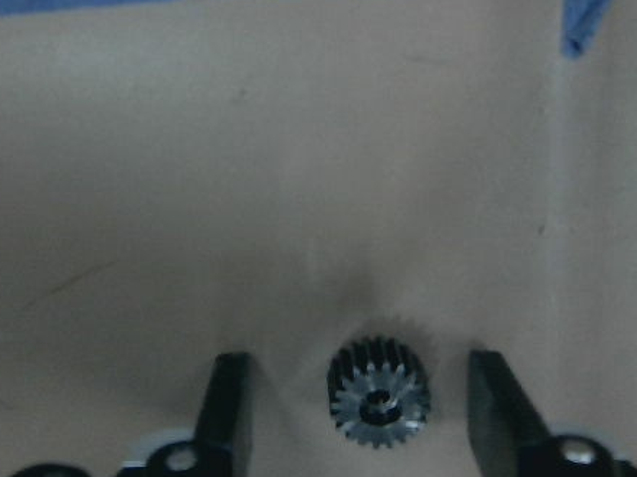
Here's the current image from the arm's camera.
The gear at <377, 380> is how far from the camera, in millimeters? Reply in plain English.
Looking through the camera, the gear at <377, 380> is about 143 mm away.

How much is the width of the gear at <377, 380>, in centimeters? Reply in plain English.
The gear at <377, 380> is roughly 2.1 cm across.

